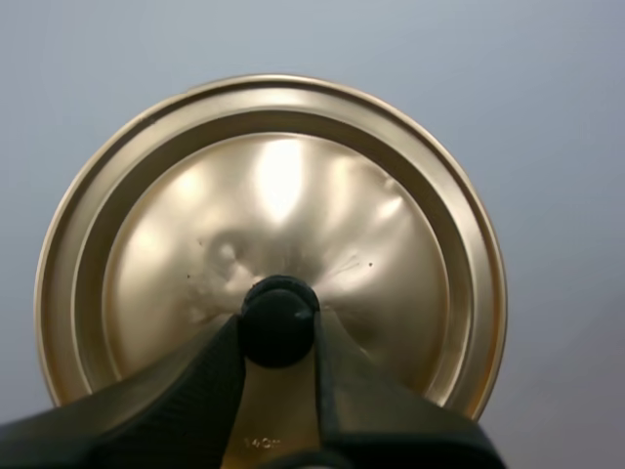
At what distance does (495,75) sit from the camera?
0.921ft

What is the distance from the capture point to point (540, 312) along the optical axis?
1.134ft

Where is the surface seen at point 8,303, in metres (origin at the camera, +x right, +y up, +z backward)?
(-0.270, -0.061, -0.326)

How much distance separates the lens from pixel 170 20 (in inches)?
10.98

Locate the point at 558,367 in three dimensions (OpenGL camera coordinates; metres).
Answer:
(0.232, -0.131, -0.366)

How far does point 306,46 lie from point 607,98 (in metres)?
0.24

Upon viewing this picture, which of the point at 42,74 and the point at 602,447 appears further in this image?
the point at 602,447

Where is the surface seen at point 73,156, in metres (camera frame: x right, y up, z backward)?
(-0.200, 0.063, -0.306)

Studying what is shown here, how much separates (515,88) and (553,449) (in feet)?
1.22

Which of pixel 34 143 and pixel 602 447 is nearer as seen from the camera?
pixel 34 143

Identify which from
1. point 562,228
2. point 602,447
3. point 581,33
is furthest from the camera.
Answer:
point 602,447

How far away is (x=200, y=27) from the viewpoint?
28.0 cm

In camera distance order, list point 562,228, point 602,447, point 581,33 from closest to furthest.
1. point 581,33
2. point 562,228
3. point 602,447

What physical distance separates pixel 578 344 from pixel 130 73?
460mm

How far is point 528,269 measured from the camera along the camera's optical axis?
33.2 centimetres

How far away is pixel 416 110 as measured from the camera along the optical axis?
285mm

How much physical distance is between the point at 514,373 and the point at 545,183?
7.32 inches

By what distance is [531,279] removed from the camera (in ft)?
1.10

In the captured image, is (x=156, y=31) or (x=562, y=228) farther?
(x=562, y=228)

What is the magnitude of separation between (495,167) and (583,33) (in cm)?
11.1

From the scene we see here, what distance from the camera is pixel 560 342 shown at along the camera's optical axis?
35.8 centimetres

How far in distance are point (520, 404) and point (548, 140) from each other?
258 mm

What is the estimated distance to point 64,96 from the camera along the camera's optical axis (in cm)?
28.9
